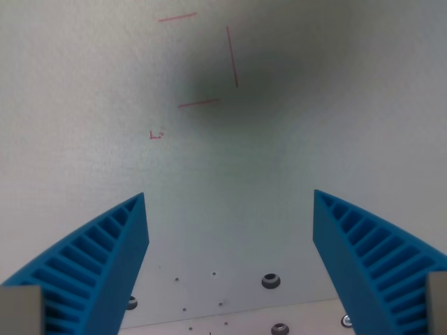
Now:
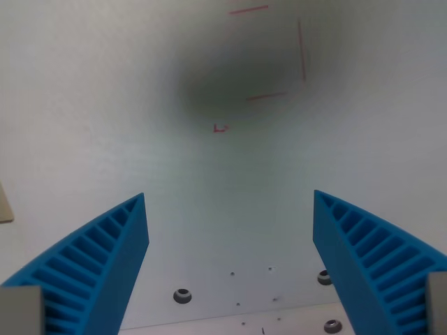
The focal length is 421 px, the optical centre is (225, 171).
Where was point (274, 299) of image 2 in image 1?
[219, 304]
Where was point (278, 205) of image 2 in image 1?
[217, 210]
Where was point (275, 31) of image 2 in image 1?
[199, 38]
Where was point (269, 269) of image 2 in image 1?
[214, 274]
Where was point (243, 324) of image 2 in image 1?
[190, 329]
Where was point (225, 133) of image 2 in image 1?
[159, 140]
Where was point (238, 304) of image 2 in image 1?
[185, 309]
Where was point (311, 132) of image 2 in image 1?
[244, 137]
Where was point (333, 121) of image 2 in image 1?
[265, 126]
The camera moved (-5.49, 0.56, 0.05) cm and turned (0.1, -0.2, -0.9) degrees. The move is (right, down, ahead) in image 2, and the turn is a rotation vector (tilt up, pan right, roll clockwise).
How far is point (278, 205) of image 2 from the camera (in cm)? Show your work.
Same point in image 1: (217, 210)
Lens distortion: small
With the camera's turn undone = (217, 210) rotated by (-0.1, 0.2, 0.9) degrees = (218, 211)
Disparity in x = 218 - 278 = -60 px
Pixels from centre = 218 - 225 = -7 px
Depth = (focal length × move right - pixels from centre × move ahead) / disparity = (421 × (-5.49) - (-7) × 0.05) / (-60) = (-2311.29 - (-0.35)) / (-60) = -2310.94 / (-60) = 38.5 cm
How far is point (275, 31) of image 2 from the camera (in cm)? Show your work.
Same point in image 1: (199, 38)
Lens distortion: small
With the camera's turn undone = (199, 38) rotated by (-0.1, 0.2, 0.9) degrees = (203, 38)
Disparity in x = 203 - 275 = -72 px
Pixels from centre = 203 - 225 = -22 px
Depth = (focal length × move right - pixels from centre × move ahead) / disparity = (421 × (-5.49) - (-22) × 0.05) / (-72) = (-2311.29 - (-1.1)) / (-72) = -2310.19 / (-72) = 32.1 cm
